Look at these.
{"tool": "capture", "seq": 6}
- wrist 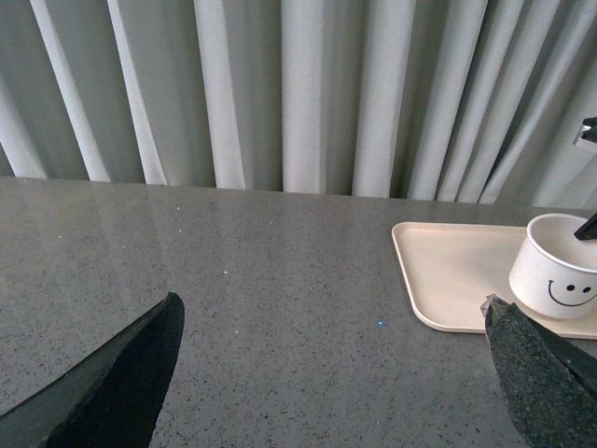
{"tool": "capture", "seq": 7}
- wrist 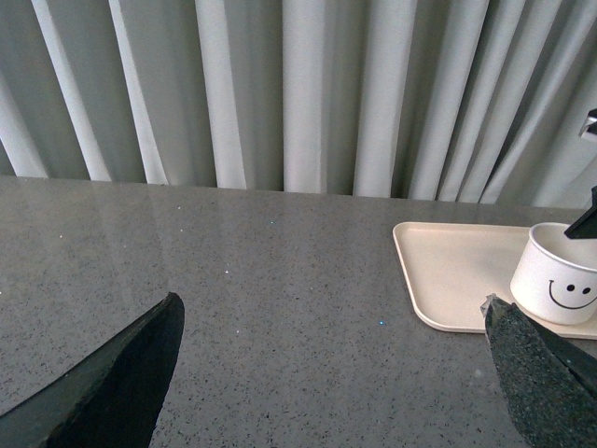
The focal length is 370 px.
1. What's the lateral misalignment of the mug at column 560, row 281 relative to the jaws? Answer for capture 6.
Looks like 261 millimetres to the right.
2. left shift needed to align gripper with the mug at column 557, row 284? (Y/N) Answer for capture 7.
N
